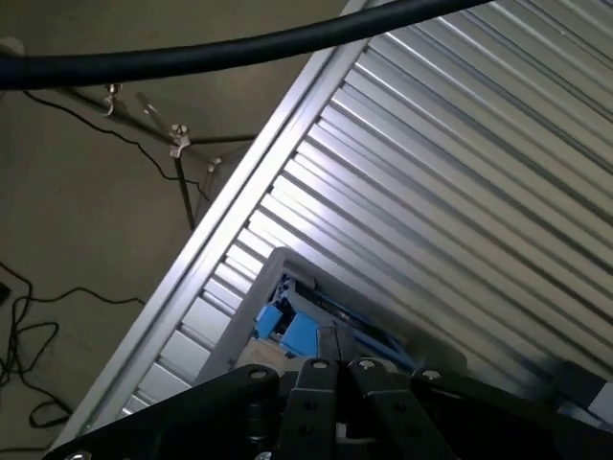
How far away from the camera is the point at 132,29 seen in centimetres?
123.4

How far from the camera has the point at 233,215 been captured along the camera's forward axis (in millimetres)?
364

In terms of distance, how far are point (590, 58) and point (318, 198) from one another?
292mm

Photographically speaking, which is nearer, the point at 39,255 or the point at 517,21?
the point at 517,21

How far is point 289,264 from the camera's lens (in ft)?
1.160

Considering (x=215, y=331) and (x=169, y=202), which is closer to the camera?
(x=215, y=331)

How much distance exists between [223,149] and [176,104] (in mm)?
243

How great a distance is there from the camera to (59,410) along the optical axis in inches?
48.90

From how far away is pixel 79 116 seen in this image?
122.6cm

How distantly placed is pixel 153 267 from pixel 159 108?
0.524 meters

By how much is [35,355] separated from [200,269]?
1.233 metres

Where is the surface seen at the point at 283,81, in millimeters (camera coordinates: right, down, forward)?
(-74, -495, 1221)

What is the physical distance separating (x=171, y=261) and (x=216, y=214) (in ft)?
3.079

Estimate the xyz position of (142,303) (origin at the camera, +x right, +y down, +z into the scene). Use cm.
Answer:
(-53.6, 22.6, 123.0)

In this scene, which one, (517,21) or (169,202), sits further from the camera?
(169,202)

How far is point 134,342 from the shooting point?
1.200ft

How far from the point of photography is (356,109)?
359mm

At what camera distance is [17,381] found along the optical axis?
4.055 feet

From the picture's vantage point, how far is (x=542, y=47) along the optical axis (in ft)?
1.169

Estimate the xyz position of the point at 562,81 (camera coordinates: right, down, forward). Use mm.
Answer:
(246, -146, 357)

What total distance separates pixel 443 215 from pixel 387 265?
0.073 metres
